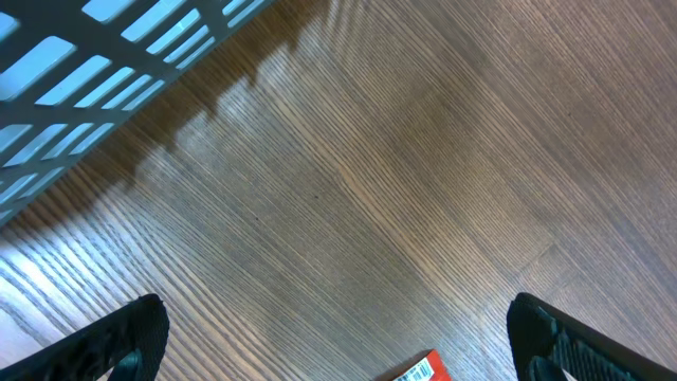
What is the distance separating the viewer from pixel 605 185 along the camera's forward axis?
0.283 metres

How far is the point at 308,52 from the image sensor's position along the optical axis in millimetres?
245

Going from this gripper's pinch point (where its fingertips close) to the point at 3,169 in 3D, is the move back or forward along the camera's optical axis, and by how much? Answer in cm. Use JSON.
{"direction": "forward", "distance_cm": 5.7}

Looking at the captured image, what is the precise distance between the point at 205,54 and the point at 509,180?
24.5 centimetres

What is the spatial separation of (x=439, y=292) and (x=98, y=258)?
254mm

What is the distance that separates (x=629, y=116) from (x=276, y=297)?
1.052ft

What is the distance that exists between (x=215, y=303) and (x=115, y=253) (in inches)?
3.07

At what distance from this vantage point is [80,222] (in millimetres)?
237

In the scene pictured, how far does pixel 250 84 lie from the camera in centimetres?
24.2

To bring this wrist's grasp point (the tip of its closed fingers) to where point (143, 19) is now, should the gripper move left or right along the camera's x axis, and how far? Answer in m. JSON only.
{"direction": "left", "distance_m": 0.077}

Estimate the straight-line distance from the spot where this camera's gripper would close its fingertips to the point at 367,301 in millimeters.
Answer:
180

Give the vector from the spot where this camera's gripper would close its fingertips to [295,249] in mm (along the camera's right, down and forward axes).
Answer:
(-33, 9, 161)

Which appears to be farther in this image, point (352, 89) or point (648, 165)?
point (648, 165)

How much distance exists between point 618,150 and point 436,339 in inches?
8.53

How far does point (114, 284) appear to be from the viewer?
0.243 metres

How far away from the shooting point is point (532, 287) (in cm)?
28.3

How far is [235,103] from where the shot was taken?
242 millimetres

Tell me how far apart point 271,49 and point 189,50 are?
6.1 cm

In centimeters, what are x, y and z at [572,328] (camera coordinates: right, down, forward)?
(4.9, 2.9, 7.1)

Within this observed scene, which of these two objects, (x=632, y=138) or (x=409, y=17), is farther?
(x=632, y=138)

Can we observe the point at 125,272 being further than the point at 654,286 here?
No

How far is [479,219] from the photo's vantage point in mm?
272

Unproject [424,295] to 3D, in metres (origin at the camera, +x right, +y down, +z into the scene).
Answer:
(0.066, 0.082, 0.272)

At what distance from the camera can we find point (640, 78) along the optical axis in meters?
0.278

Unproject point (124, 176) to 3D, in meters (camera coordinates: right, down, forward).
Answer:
(-0.151, -0.011, 0.237)

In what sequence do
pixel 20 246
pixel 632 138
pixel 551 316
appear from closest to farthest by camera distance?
1. pixel 551 316
2. pixel 20 246
3. pixel 632 138

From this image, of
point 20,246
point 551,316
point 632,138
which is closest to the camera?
point 551,316
